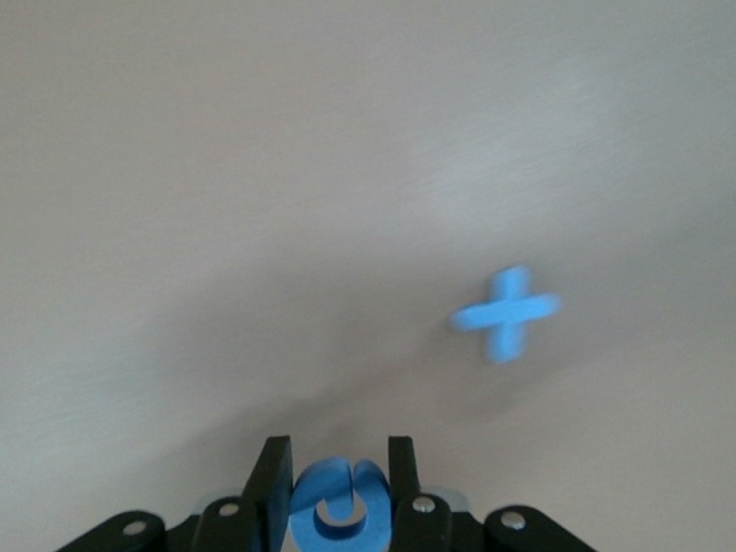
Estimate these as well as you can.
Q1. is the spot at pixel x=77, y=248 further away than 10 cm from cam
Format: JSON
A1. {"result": true}

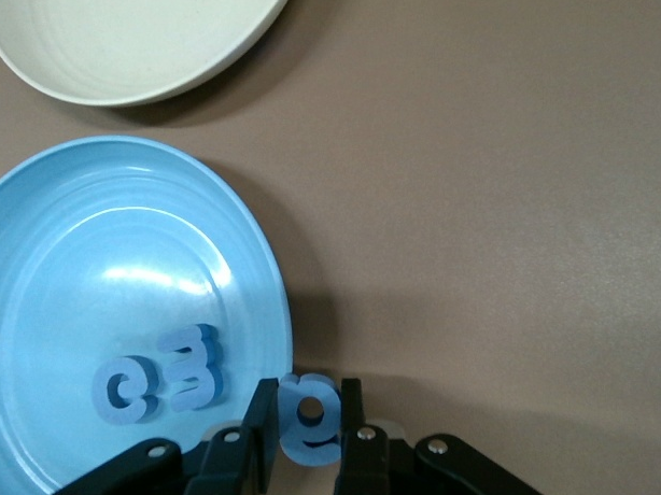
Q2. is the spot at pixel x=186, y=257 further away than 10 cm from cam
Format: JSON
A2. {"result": true}

